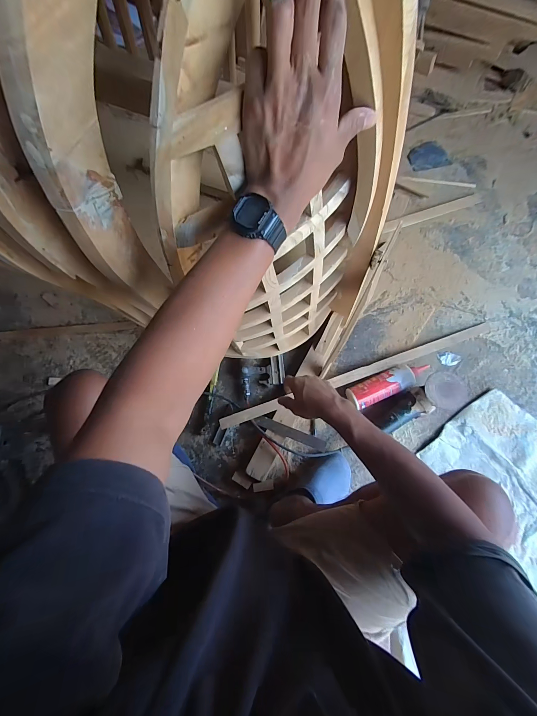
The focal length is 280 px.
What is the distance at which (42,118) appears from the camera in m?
0.23

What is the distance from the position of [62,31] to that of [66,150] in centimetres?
7.8

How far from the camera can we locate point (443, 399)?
2.265ft

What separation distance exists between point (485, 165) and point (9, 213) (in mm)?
1351

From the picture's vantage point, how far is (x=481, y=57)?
963 millimetres

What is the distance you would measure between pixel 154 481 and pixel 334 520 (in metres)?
0.38

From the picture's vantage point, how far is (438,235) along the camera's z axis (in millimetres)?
933

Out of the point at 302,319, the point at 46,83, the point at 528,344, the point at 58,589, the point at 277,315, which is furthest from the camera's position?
the point at 528,344

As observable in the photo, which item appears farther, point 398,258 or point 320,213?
point 398,258

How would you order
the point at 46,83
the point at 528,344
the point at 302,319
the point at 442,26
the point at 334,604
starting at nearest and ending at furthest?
the point at 46,83 → the point at 334,604 → the point at 302,319 → the point at 528,344 → the point at 442,26

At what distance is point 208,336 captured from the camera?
0.26m

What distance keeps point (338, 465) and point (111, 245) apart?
676 millimetres

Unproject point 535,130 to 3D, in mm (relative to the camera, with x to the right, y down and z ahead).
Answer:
(942, -802, 996)

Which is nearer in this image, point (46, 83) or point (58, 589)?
point (58, 589)

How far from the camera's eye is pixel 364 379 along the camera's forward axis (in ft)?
2.58

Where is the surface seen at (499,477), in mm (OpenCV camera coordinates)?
(610, 317, 741)

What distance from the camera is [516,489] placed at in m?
0.73

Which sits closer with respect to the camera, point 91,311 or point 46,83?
point 46,83

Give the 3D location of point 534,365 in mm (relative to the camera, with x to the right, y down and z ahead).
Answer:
(768, 22, 811)

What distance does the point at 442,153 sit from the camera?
100.8 cm

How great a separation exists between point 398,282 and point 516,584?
2.623ft

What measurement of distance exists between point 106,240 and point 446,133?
4.210ft

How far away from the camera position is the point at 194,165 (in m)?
0.28
